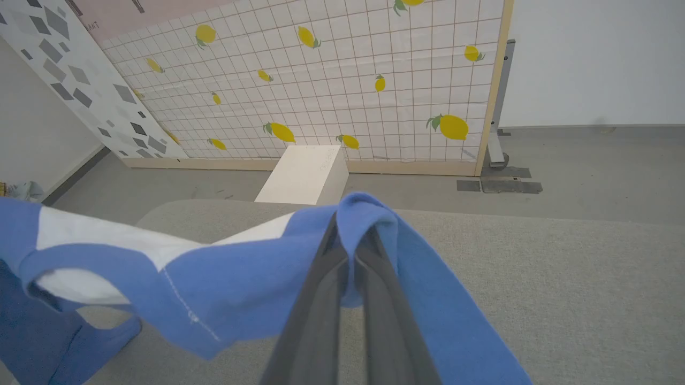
Prompt: Depth estimate for pixel column 373, row 131, please. I need it in mm.
Response: About 875 mm.

Prompt: How far off is pixel column 370, row 219 from whoever took this picture? I need it in mm.
Response: About 91 mm from the camera.

Prompt: Where along the depth axis is pixel column 167, row 200, counting from the camera? I need it in mm.
Response: About 1250 mm from the camera.

Prompt: Depth of pixel column 292, row 23 from the viewer? I need it in mm.
Response: Depth: 688 mm.

Prompt: How distant is pixel column 441, row 217 from pixel column 310, row 165? I need it in mm.
Response: Straight line: 588 mm.

Prompt: Compute the depth of pixel column 431, row 59 in camera coordinates. I need it in mm.
Response: The depth is 662 mm.

Prompt: Give the 3D distance separating pixel column 431, row 59 and pixel column 373, row 131. I need it in mm.
Response: approx 281 mm

Prompt: I want to know how far pixel column 310, row 165 is from the camera. I need it in mm.
Response: 919 mm from the camera.

